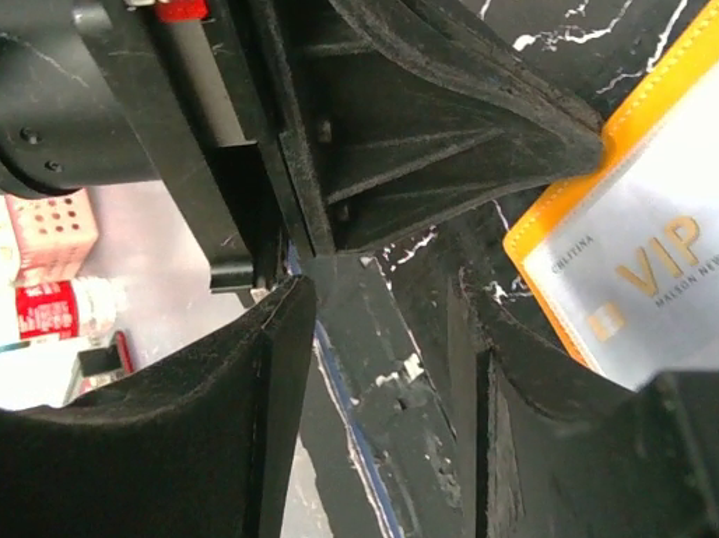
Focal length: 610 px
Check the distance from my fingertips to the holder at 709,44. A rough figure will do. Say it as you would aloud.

Ten centimetres

